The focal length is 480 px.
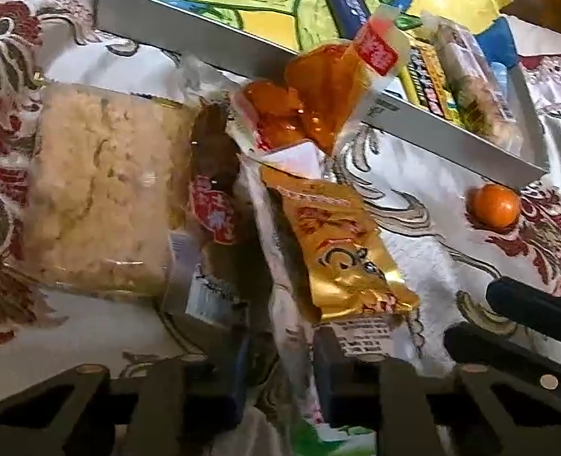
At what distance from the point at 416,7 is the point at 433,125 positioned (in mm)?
194

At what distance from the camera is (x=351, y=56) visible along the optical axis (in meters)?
0.212

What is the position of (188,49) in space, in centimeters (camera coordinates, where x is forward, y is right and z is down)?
(26.3, -5.5, -10.6)

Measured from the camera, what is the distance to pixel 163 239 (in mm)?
171

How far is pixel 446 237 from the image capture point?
0.279 meters

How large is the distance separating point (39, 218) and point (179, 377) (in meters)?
0.097

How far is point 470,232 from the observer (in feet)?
0.971

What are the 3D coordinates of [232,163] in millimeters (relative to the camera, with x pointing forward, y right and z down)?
(194, -20, -26)

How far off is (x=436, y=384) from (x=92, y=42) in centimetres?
24.4

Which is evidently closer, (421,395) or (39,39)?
(421,395)

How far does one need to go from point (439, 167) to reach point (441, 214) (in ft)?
0.152

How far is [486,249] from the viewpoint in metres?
0.272

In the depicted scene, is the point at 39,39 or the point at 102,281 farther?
the point at 39,39

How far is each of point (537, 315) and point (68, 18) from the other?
0.924 feet

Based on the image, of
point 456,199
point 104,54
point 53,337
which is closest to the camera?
point 53,337

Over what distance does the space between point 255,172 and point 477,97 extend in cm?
24.8

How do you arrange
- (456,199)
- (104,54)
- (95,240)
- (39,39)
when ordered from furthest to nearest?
(456,199) > (104,54) > (39,39) > (95,240)

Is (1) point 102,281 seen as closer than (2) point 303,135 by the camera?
Yes

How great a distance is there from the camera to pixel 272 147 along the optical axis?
0.829ft

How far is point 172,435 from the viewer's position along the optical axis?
0.226 feet

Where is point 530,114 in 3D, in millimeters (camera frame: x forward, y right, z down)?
(374, 225, -101)

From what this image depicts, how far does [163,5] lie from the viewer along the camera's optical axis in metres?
0.239

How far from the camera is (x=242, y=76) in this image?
0.910ft
